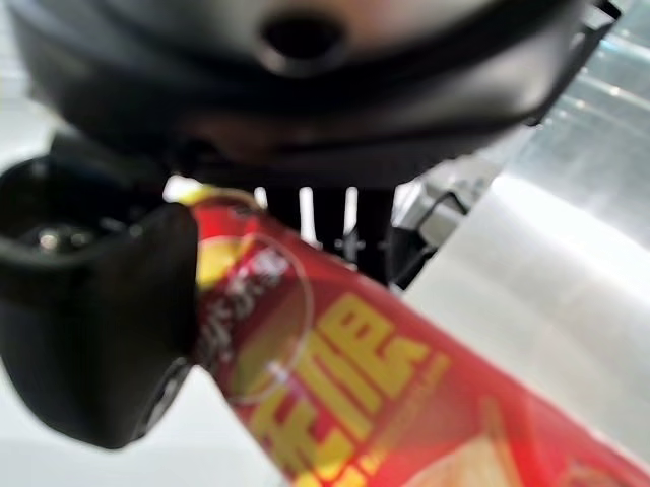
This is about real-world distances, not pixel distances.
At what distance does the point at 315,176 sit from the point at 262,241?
0.087ft

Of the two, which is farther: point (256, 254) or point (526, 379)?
point (526, 379)

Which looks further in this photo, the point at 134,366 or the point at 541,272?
the point at 541,272

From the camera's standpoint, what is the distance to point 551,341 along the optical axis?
0.755 feet

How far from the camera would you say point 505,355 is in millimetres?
257

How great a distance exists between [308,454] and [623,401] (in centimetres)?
21.5

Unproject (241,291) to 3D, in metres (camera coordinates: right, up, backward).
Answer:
(-0.021, -0.010, -0.079)

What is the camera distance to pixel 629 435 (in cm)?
16.5

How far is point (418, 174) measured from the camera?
0.072 meters

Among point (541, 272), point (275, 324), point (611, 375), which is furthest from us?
point (541, 272)

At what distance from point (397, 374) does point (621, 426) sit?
7.86 inches

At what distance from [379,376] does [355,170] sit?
44 mm

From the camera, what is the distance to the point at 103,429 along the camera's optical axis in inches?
2.64

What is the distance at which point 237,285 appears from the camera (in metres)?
0.080

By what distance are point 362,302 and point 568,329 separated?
0.233 metres

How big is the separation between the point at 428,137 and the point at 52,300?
0.071m

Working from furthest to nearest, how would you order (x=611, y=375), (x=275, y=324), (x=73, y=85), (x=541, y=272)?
(x=541, y=272)
(x=611, y=375)
(x=275, y=324)
(x=73, y=85)

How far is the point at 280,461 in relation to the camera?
0.067 meters

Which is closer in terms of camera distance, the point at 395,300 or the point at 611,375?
the point at 395,300

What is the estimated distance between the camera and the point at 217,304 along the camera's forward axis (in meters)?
0.080

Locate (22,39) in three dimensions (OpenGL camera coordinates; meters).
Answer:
(-0.047, 0.034, -0.047)

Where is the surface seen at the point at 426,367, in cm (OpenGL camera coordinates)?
(2.1, -2.3, -6.3)

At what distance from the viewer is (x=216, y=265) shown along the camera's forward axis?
0.082 meters
